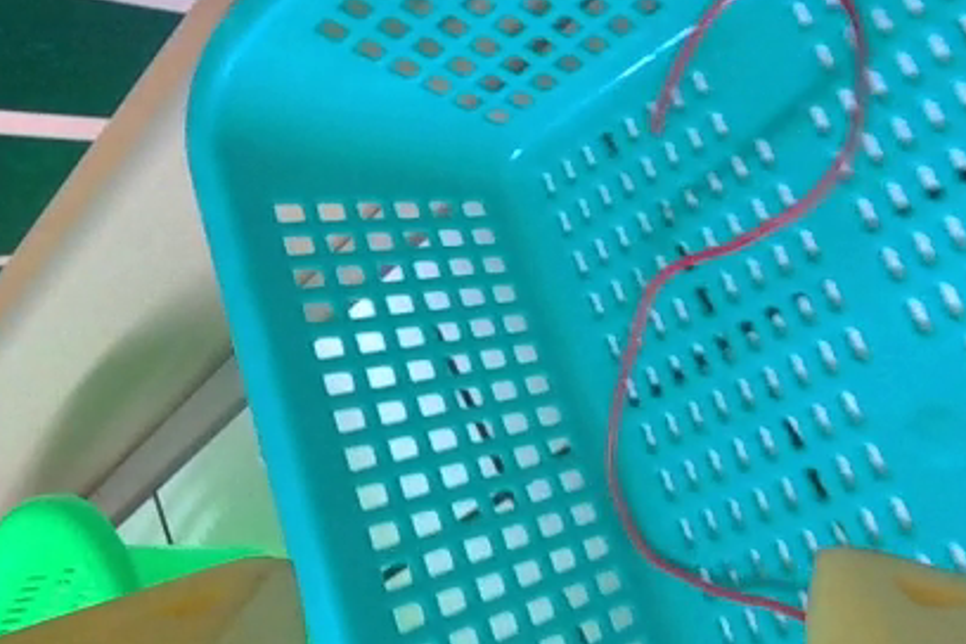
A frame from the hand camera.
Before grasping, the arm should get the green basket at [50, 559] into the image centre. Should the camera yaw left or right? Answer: left
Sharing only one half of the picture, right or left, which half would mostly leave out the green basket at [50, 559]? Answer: right
